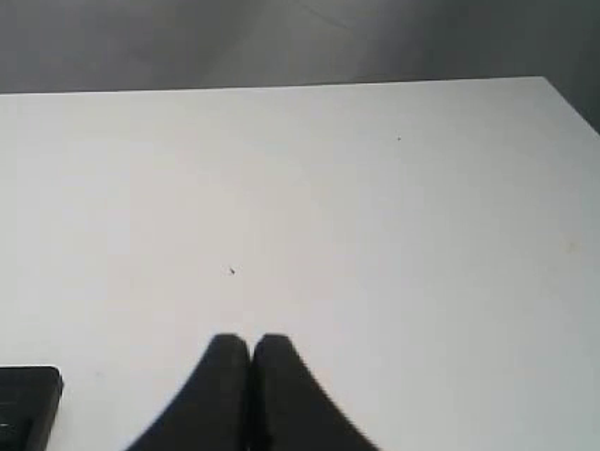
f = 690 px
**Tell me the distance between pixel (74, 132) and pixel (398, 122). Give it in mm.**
It's about 284 mm.

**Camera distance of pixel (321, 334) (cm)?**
The camera is 38.5 cm from pixel (321, 334).

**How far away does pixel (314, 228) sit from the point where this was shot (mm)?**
475 mm from the camera.

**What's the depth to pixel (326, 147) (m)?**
Maybe 0.576 m.

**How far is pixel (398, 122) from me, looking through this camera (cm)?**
About 61.8 cm from the camera.

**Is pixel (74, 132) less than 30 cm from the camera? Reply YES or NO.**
NO.

